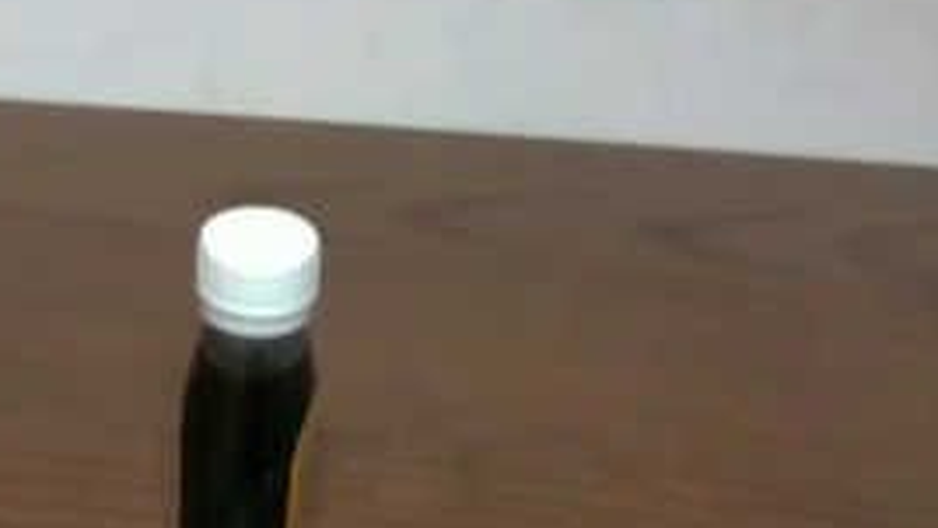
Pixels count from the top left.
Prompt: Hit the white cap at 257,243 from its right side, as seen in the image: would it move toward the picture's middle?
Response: no

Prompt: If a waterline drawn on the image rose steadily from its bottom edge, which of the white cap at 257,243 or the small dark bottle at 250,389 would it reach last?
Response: the white cap

